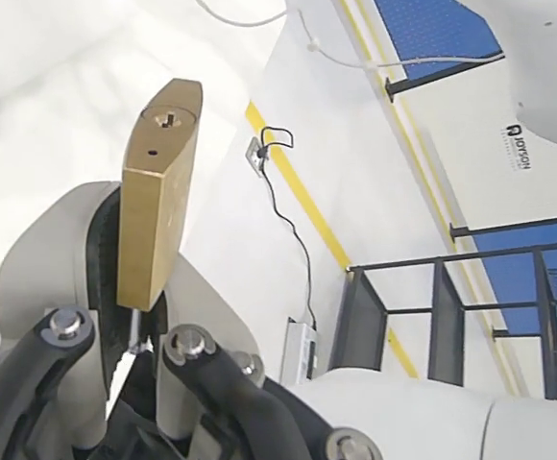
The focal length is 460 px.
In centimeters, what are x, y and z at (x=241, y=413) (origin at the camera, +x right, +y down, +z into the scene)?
(-0.6, 3.2, 8.2)

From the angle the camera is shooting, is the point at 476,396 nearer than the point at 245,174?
Yes

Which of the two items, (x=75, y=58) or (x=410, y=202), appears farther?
(x=410, y=202)

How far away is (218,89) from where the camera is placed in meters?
0.439

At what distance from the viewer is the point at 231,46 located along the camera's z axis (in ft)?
1.550

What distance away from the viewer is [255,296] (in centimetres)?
178.6

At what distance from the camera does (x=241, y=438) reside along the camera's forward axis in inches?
3.13

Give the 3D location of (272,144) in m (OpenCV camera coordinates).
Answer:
(-0.027, -0.368, 2.055)

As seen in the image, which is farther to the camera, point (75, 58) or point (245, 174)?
point (245, 174)

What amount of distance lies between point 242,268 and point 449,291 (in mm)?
1116

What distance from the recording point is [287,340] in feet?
6.297

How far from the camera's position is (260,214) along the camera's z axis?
1889 mm

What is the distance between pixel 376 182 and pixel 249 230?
5.434ft

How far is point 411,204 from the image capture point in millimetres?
3948

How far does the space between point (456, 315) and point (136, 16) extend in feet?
7.715

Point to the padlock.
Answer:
[159, 200]

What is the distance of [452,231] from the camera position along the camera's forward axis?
4.806 m

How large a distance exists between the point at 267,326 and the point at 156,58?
1.563 metres
